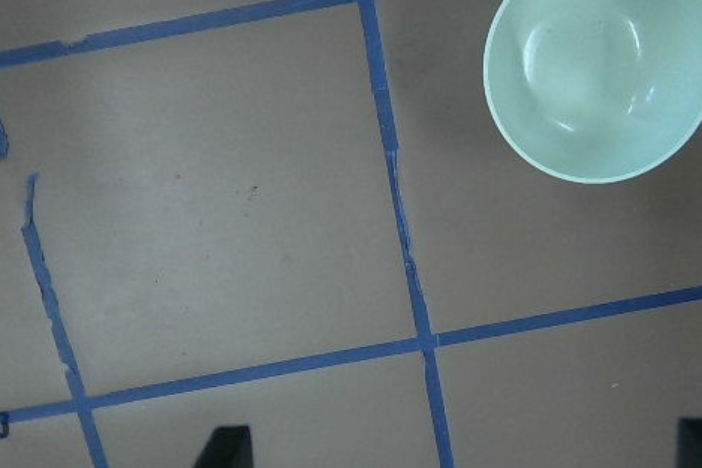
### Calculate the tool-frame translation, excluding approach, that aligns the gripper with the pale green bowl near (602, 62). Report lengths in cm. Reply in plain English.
Move the gripper 11.1 cm to the right and 10.5 cm up.

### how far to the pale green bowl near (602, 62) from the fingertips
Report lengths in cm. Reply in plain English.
About 33.7 cm.

